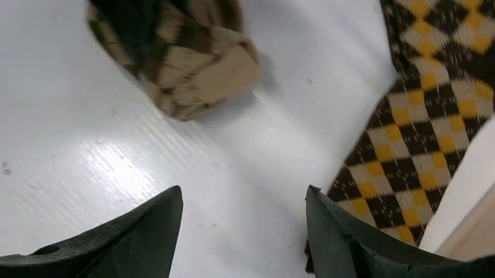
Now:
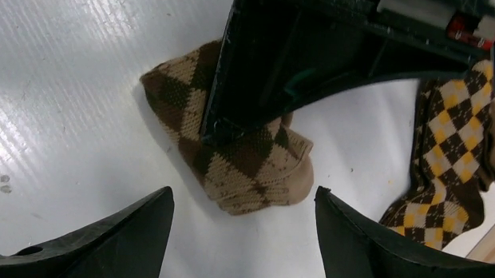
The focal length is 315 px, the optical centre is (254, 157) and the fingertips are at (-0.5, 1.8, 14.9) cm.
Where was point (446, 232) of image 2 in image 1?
[468, 119]
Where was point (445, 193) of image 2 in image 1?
[444, 72]
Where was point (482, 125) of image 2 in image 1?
out of view
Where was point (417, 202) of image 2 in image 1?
[400, 92]
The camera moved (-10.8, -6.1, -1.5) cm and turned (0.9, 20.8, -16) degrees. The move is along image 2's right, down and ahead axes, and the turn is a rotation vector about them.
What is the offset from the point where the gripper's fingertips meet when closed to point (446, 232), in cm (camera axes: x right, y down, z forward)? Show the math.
Match in image 1: (468, 119)
Lens distortion: small
With the camera's turn undone = (468, 119) rotated by (-0.9, -20.8, 16) degrees = (331, 166)
Shift in x = 331 - 446 = -115 px
Pixels from centre = 331 - 254 = 77 px
Depth = (focal length × move right - pixels from centre × move ahead) / shift = (315 × (-10.8) - 77 × (-1.5)) / (-115) = (-3402 - (-115.5)) / (-115) = -3286.5 / (-115) = 28.6 cm
Right of the camera ≈ 17.8 cm
Down from the camera ≈ 6.9 cm
From the fingertips = (right, down, depth) - fingertips = (17.8, 6.9, 28.6) - (-0.5, 1.8, 14.9) = (18.3, 5.1, 13.7) cm
Between the fingers? no
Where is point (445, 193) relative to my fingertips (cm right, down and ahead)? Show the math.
Match in image 1: (444, 72)
Lens distortion: small
With the camera's turn undone = (444, 72) rotated by (-0.9, -20.8, 16) degrees = (325, 122)
Shift in x = 325 - 445 = -120 px
Pixels from centre = 325 - 254 = 71 px
Depth = (focal length × move right - pixels from centre × move ahead) / shift = (315 × (-10.8) - 71 × (-1.5)) / (-120) = (-3402 - (-106.5)) / (-120) = -3295.5 / (-120) = 27.5 cm
Right of the camera ≈ 16.9 cm
Down from the camera ≈ 3.2 cm
From the fingertips = (right, down, depth) - fingertips = (16.9, 3.2, 27.5) - (-0.5, 1.8, 14.9) = (17.4, 1.4, 12.6) cm
Between the fingers? no
